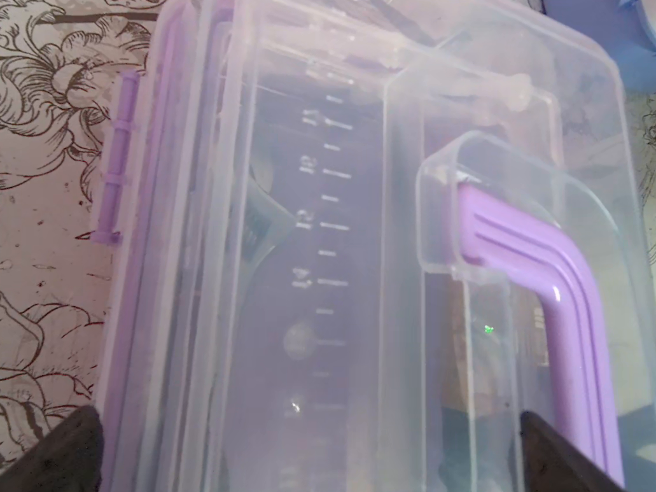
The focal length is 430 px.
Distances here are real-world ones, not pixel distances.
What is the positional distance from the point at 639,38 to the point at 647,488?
0.860 ft

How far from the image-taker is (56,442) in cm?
8.6

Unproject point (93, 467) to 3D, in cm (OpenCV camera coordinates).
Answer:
(-5.1, 4.4, 9.6)

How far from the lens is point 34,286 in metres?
0.166

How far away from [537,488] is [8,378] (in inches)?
6.84

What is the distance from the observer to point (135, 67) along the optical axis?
0.624ft

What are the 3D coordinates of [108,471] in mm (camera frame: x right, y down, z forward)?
(-52, 49, 106)

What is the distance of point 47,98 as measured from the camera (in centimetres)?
17.3

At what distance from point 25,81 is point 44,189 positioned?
0.045 m

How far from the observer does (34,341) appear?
16.5cm

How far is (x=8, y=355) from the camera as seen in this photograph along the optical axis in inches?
6.32

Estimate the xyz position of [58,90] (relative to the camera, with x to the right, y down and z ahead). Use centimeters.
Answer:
(-11.7, -6.4, 17.5)

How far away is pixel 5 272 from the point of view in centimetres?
16.2

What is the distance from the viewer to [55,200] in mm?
171

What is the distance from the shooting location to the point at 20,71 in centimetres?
16.9
